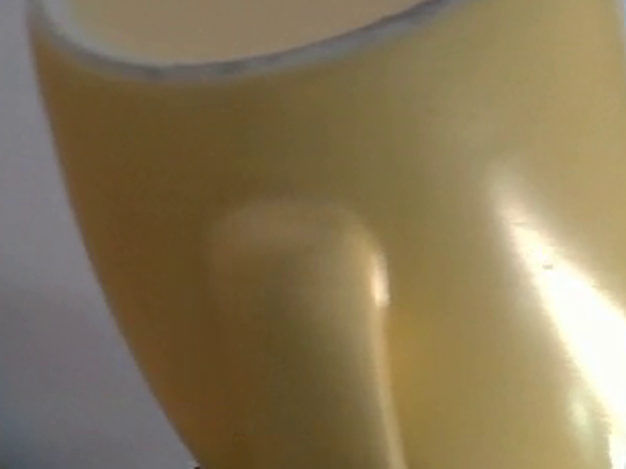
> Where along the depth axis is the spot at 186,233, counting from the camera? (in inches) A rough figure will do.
3 in.
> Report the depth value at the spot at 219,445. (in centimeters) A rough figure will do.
8 cm.
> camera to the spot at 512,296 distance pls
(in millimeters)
81 mm.
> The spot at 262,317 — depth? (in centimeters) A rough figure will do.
7 cm.
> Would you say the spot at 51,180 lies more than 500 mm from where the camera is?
Yes.
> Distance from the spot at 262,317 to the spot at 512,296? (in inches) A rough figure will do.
1 in.
